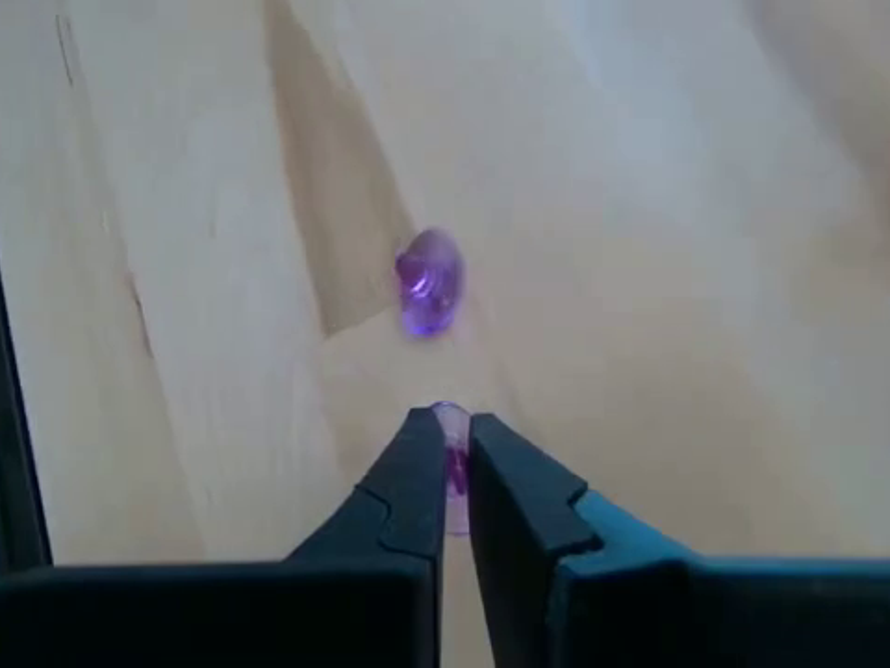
Operator: Grasp planning: width of the small purple trinket near <429, 268> in cm? Leave out the unit.
Robot: 1.5
Operator: How far is the small purple trinket near <429, 268> from where the picture was taken in cm? Leave out the unit.
Robot: 14.1
Operator: How long is it, the small purple trinket near <429, 268> in cm? Leave out the unit.
Robot: 2.6
